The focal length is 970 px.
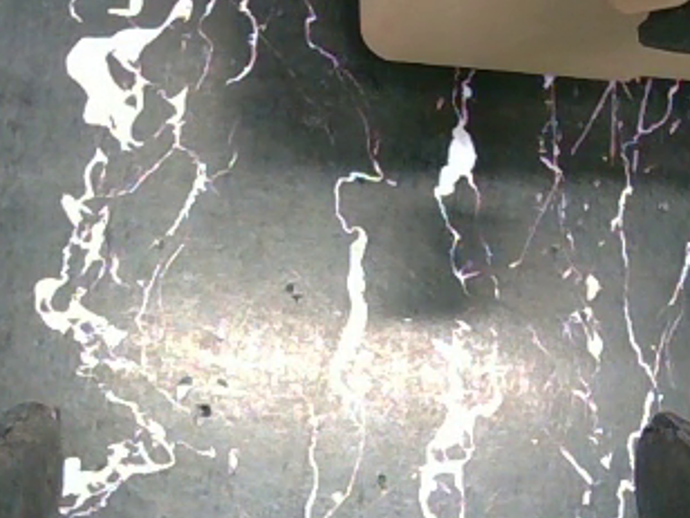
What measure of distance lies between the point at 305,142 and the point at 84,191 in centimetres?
7.7

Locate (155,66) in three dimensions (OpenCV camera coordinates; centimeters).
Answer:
(-6.4, -6.5, 33.2)

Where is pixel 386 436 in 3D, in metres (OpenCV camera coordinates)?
(0.014, 0.061, 0.328)

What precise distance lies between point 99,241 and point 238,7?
9.6 cm

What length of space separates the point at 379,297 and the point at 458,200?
0.05 m

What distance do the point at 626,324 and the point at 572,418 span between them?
4.3cm

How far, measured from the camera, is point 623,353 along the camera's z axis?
358 mm

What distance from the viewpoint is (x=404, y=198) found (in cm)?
34.7

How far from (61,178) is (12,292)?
4.0cm

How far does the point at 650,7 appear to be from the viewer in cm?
25.2

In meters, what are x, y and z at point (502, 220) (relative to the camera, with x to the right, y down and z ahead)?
(0.058, -0.013, 0.356)

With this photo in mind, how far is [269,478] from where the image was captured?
12.36 inches

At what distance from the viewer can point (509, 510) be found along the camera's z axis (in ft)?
1.10

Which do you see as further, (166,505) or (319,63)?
(319,63)

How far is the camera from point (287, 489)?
31.5cm

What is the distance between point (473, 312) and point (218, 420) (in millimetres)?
98

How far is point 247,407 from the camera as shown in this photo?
317 mm

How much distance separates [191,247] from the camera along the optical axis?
1.058 feet

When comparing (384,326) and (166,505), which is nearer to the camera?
(166,505)

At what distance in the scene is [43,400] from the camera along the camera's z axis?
0.986 ft
